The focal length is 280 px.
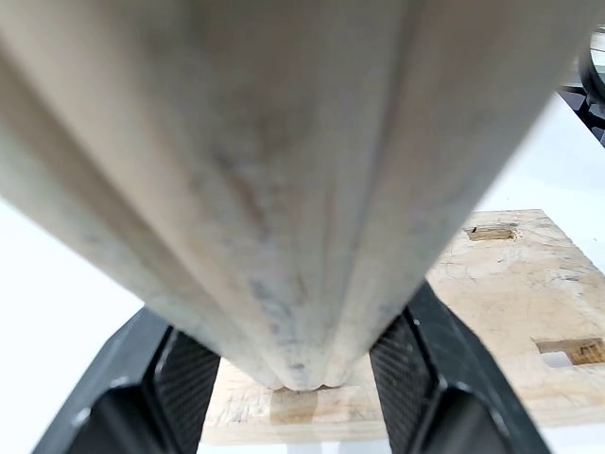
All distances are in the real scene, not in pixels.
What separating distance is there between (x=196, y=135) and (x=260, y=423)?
0.099 meters

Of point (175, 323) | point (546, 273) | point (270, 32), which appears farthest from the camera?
point (546, 273)

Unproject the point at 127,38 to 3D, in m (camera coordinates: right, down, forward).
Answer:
(-0.016, -0.018, 0.025)

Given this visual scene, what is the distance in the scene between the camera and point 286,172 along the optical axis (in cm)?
3.3

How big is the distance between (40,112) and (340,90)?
31 mm

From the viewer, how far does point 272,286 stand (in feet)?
0.158

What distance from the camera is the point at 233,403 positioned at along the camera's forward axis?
0.338ft

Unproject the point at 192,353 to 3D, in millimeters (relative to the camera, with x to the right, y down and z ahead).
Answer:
(-25, 26, 66)

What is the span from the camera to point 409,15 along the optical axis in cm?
2.5

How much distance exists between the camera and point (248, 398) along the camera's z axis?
103mm

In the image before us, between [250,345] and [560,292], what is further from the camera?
[560,292]

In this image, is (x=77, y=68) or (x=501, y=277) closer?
(x=77, y=68)

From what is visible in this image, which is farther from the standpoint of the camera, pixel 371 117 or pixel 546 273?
pixel 546 273

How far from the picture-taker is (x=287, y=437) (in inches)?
3.97

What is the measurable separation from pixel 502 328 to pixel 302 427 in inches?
3.45

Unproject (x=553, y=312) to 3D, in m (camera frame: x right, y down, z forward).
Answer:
(0.103, 0.029, 0.117)

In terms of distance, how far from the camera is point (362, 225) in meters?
0.039

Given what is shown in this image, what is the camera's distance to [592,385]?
10.0 cm

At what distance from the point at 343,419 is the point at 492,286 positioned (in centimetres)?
8.9

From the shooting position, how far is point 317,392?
101 millimetres

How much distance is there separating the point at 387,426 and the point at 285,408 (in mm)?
41

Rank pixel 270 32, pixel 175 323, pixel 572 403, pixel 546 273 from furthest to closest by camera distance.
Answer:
pixel 546 273 → pixel 572 403 → pixel 175 323 → pixel 270 32

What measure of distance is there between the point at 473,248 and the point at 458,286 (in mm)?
28
